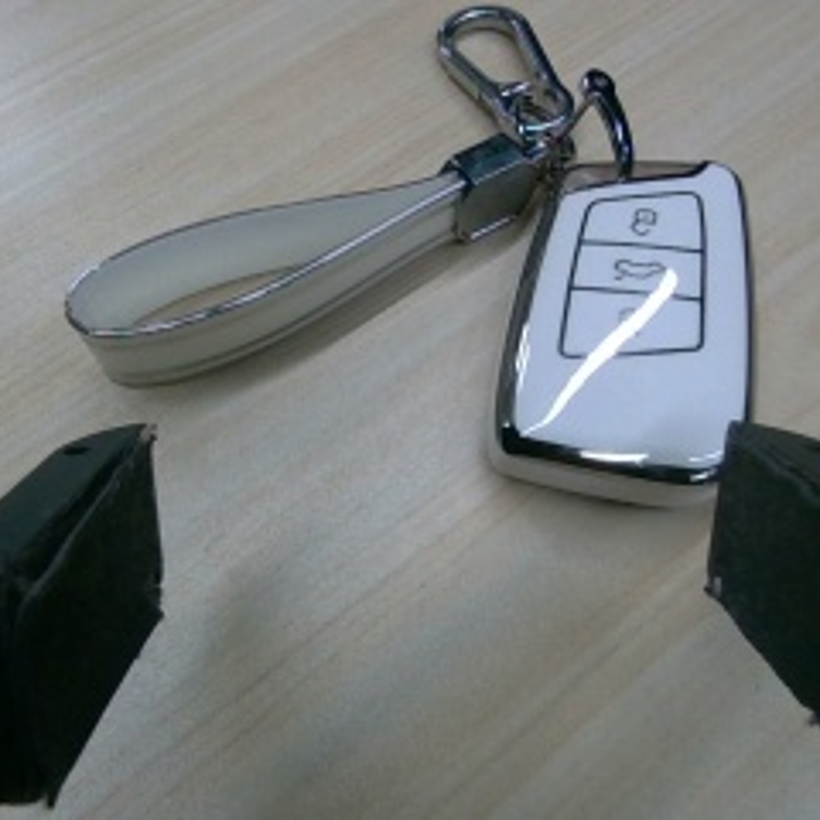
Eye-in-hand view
1. What width must the gripper clear to close on the car key fob? Tell me briefly.
Close to 1.5 in.
2. please estimate depth for the car key fob
Tell me briefly.
4.6 in, roughly.
